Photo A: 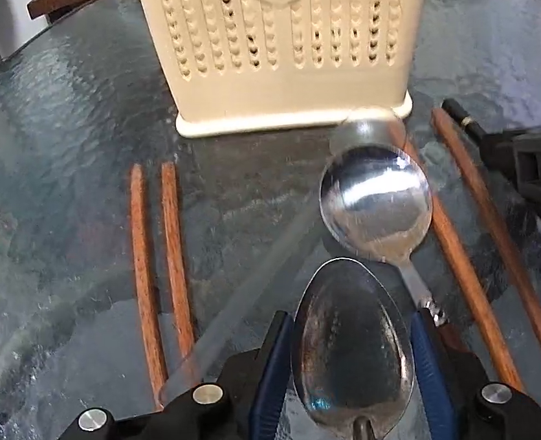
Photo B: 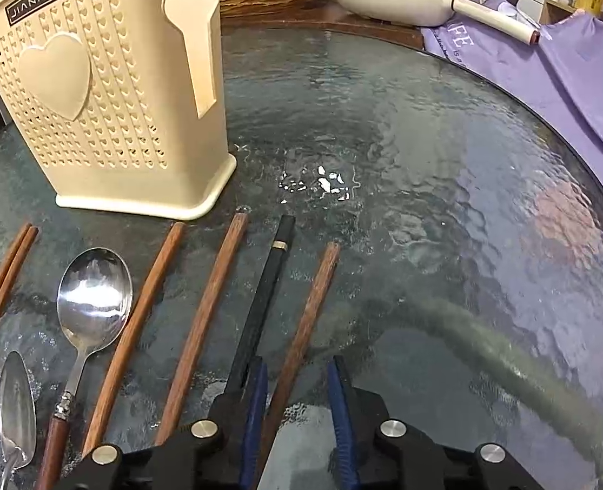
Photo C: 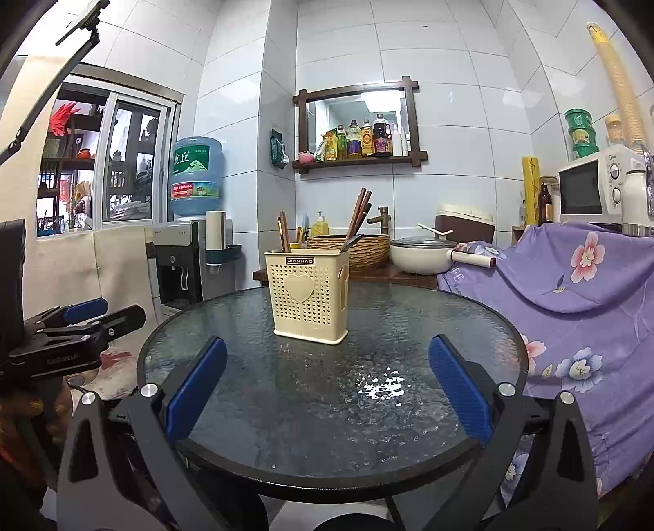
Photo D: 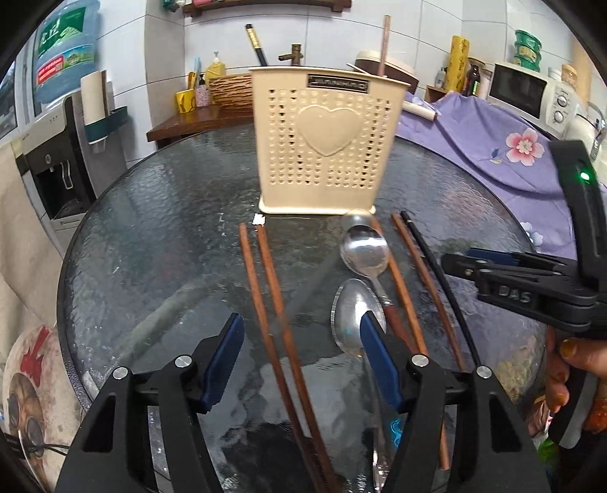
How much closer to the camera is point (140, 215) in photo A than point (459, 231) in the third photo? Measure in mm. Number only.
824
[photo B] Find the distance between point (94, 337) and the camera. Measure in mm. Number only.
126
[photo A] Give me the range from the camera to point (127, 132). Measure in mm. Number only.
234
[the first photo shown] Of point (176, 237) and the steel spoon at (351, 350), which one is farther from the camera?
point (176, 237)
